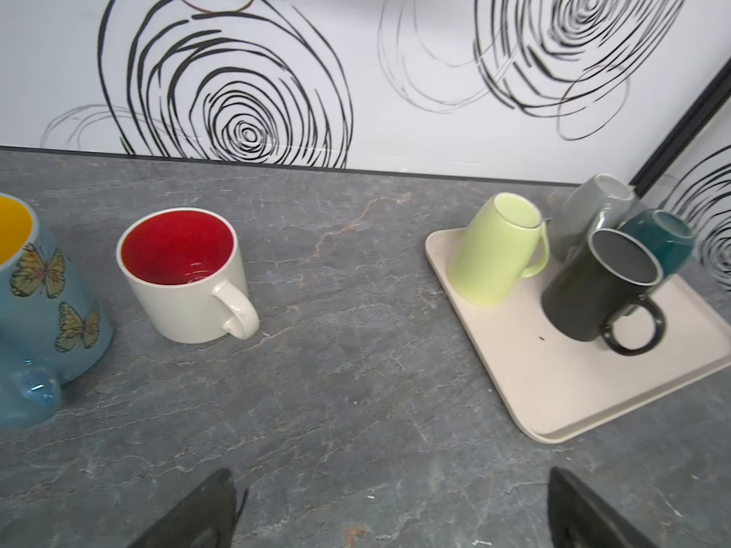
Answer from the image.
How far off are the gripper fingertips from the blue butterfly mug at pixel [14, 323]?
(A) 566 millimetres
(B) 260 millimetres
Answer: (B) 260 millimetres
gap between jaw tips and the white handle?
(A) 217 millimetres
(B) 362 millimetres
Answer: (A) 217 millimetres
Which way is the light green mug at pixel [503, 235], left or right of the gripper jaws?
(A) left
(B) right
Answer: (B) right
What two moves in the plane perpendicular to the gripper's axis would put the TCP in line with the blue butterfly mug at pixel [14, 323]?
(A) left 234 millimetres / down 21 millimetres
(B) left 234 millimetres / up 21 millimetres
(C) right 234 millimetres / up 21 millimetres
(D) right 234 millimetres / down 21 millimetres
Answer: (A) left 234 millimetres / down 21 millimetres
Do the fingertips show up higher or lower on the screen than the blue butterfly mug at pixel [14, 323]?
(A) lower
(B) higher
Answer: (A) lower
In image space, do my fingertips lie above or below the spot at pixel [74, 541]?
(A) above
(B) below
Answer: (A) above
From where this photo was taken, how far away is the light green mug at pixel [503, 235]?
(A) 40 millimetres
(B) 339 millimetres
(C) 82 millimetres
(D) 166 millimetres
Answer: (B) 339 millimetres
